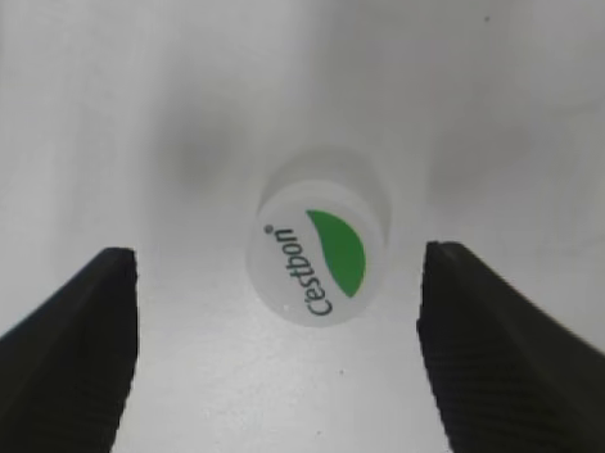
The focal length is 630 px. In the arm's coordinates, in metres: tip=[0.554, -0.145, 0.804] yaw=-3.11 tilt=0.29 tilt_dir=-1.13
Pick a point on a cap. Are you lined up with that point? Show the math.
Cap: pixel (319, 248)
Spot straight below the gripper: (291, 250)
Gap right in the picture: about 0.006 m
Gap up in the picture: about 0.001 m
Picture right, in the arm's axes = (cos(yaw), sin(yaw)) = (cos(-3.11), sin(-3.11)) = (-1.000, -0.032)
Picture up, in the arm's axes = (-sin(yaw), cos(yaw)) = (0.032, -1.000)
Move = gap right * picture right + gap up * picture up = 0.006 * (-1.000, -0.032) + 0.001 * (0.032, -1.000) = (-0.006, -0.001) m
Goal = tip + move = (0.554, -0.145) + (-0.006, -0.001) = (0.548, -0.146) m
Distance to move = sqrt((-0.006)^2 + (-0.001)^2) = 0.006 m
Lined up (within 0.02 m)? 0.006 < 0.02, so yes
